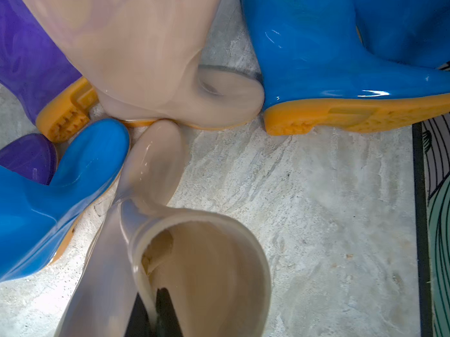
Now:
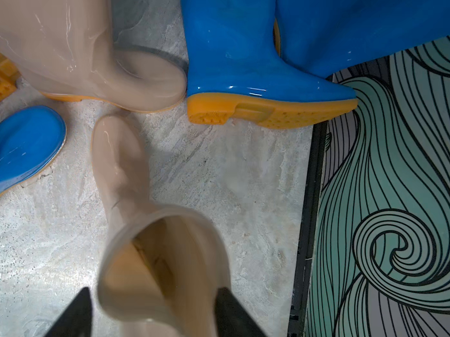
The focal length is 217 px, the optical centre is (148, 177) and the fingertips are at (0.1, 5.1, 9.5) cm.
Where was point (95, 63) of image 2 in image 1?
[182, 83]
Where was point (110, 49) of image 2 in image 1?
[197, 67]
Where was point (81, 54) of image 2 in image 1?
[172, 75]
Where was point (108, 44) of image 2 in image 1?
[197, 63]
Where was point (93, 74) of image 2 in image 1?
[177, 95]
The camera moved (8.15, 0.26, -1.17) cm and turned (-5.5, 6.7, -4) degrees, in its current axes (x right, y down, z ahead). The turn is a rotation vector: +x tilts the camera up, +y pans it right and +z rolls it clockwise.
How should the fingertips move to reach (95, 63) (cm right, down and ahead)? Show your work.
In image 1: (182, 83)
Lens distortion: small
Without the rotation = (182, 83) rotated by (5.5, -6.7, 4) degrees = (165, 60)
Disparity in x = 165 - 95 = 70 px
Pixels from centre = 165 - 148 = 17 px
Depth = (focal length * move right - pixels from centre * move ahead) / disparity = (217 * 8.15 - 17 * (-1.17)) / 70 = (1768.55 - (-19.89)) / 70 = 1788.44 / 70 = 25.5 cm
Right of the camera: about -6.4 cm
Down from the camera: about -12.7 cm
Offset = (right, down, depth) - fingertips = (-6.4, -12.7, 25.5) - (0.1, 5.1, 9.5) = (-6.5, -17.8, 16.0) cm
Between the fingers? no
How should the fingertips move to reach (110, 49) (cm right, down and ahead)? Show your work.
In image 1: (197, 67)
Lens distortion: small
Without the rotation = (197, 67) rotated by (5.5, -6.7, 4) degrees = (181, 45)
Disparity in x = 181 - 110 = 71 px
Pixels from centre = 181 - 148 = 33 px
Depth = (focal length * move right - pixels from centre * move ahead) / disparity = (217 * 8.15 - 33 * (-1.17)) / 71 = (1768.55 - (-38.61)) / 71 = 1807.16 / 71 = 25.5 cm
Right of the camera: about -4.5 cm
Down from the camera: about -14.2 cm
Offset = (right, down, depth) - fingertips = (-4.5, -14.2, 25.5) - (0.1, 5.1, 9.5) = (-4.6, -19.3, 16.0) cm
Between the fingers? no
